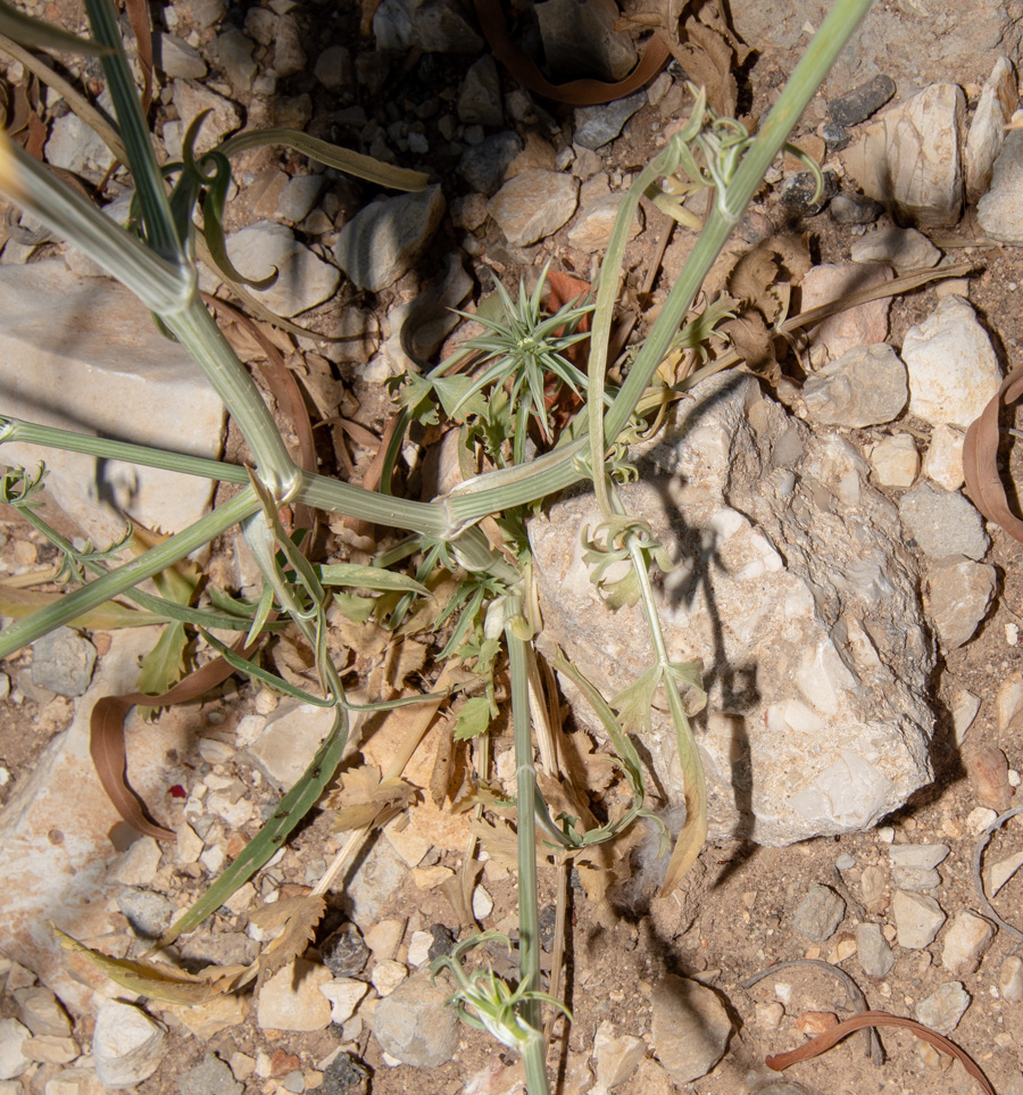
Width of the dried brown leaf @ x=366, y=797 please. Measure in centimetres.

around 2.0 centimetres

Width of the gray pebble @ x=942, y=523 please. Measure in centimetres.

around 2.4 centimetres

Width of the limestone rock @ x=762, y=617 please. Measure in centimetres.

around 11.7 centimetres

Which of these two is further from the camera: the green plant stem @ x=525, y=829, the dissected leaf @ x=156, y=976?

the dissected leaf

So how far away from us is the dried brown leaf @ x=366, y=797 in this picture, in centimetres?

around 44.4 centimetres

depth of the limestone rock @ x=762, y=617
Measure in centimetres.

around 38.6 centimetres

